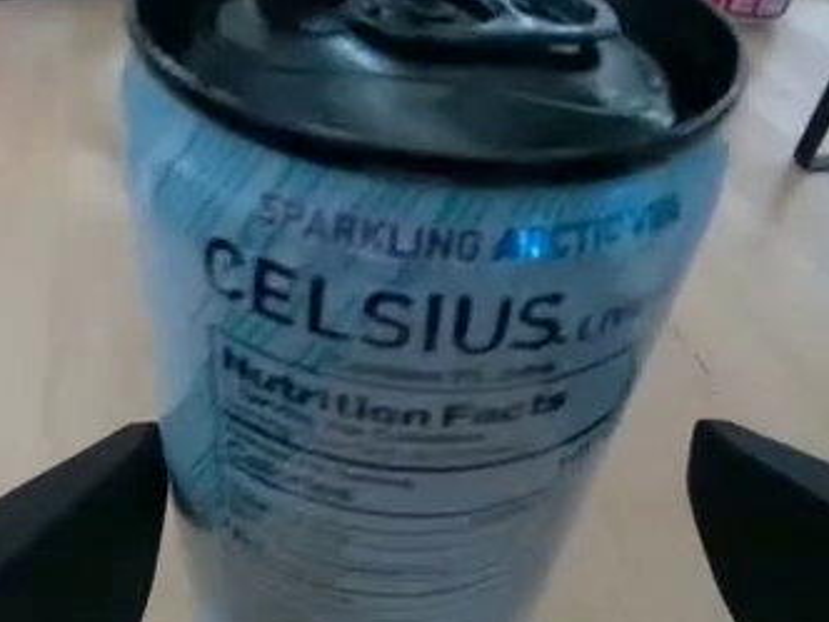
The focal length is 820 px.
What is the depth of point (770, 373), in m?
0.266
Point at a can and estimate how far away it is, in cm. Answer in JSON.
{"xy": [420, 176], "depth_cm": 6.0}
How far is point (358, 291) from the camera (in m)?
0.066
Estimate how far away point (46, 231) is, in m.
0.303
